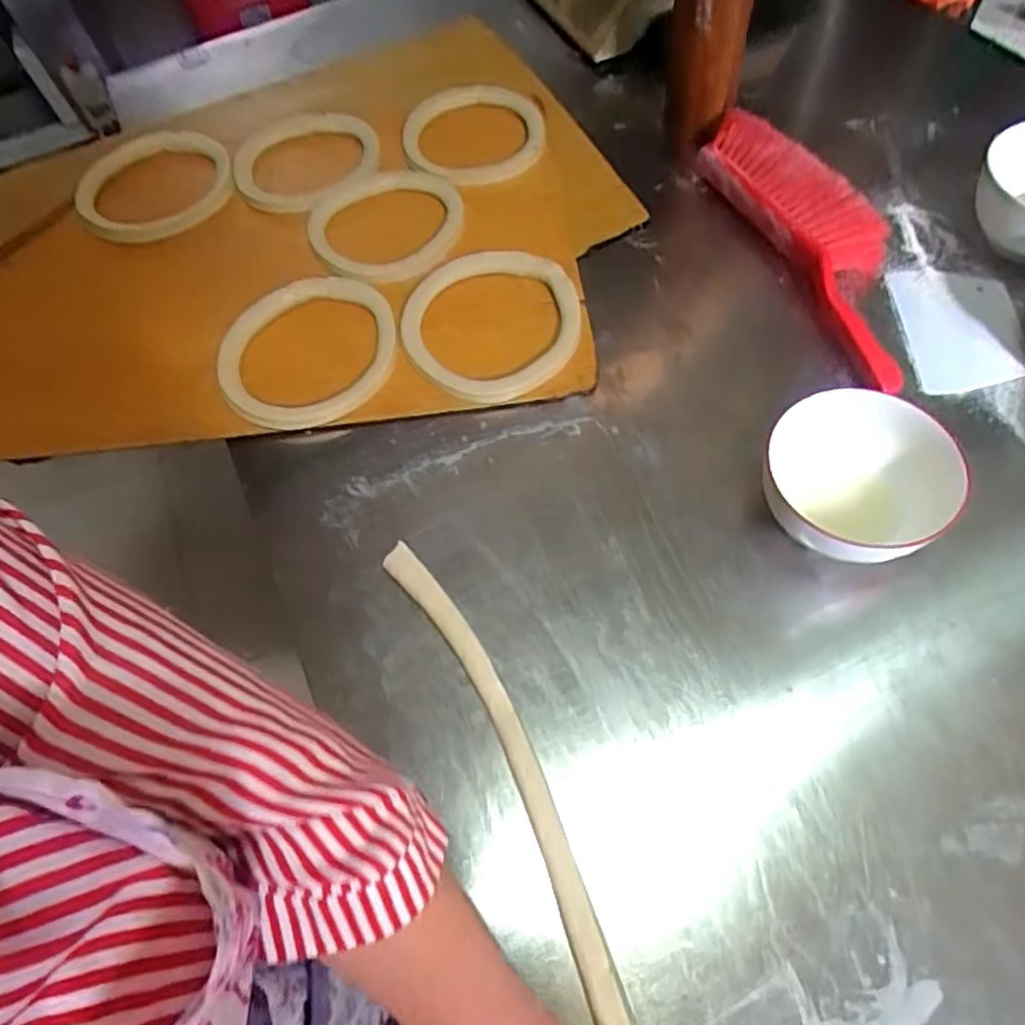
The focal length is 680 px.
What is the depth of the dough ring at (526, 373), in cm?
67.2
